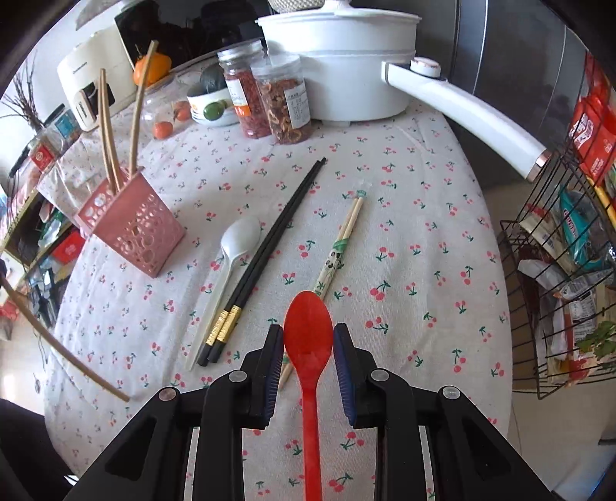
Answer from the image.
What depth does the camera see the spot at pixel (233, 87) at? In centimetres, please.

22.7 cm

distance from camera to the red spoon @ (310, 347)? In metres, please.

0.113 m

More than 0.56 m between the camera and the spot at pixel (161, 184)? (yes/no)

no

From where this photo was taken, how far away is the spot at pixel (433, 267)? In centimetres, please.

18.7 cm

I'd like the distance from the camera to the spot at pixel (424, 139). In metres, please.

0.266 m

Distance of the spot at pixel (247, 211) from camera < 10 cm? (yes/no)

no

